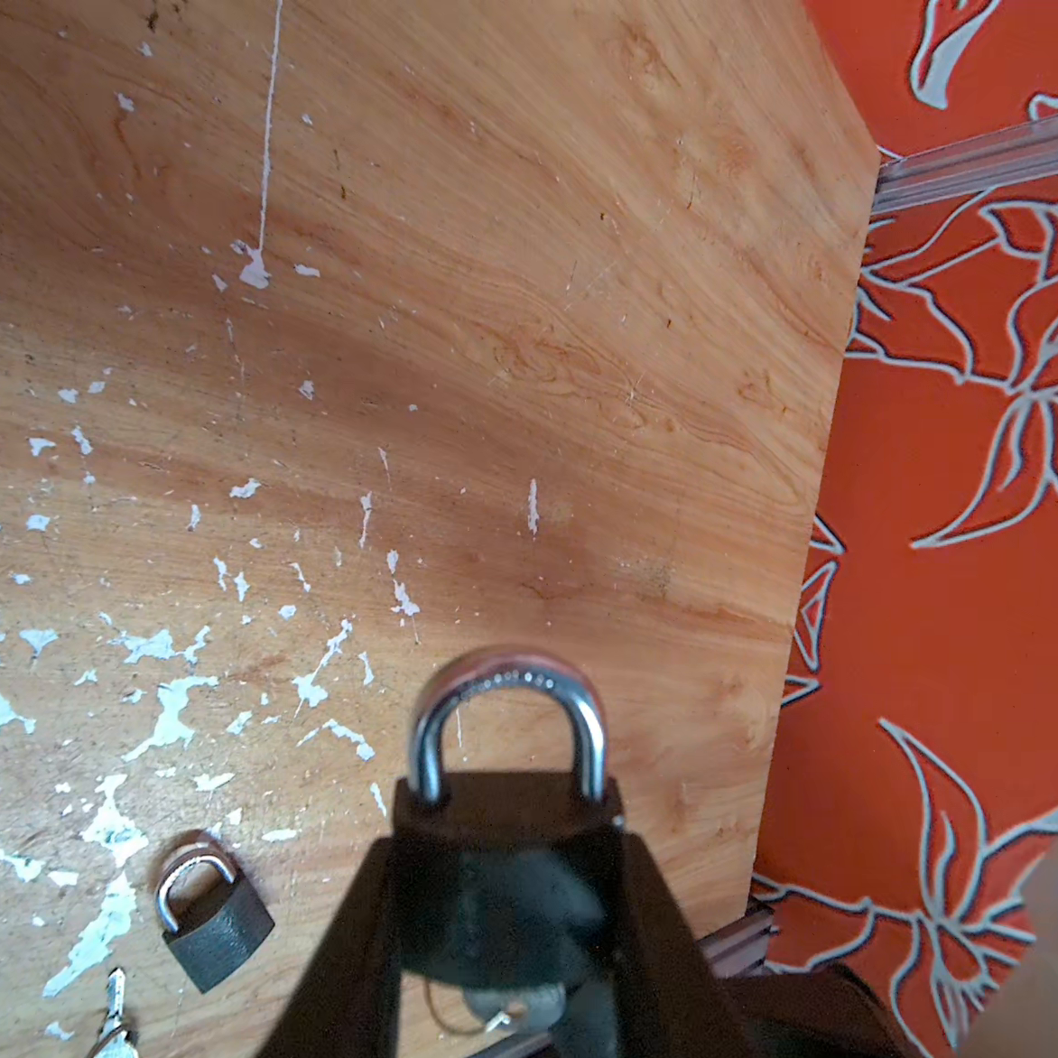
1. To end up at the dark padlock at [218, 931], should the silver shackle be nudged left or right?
left
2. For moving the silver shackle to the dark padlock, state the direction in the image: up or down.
down
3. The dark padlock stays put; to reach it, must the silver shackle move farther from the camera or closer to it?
farther
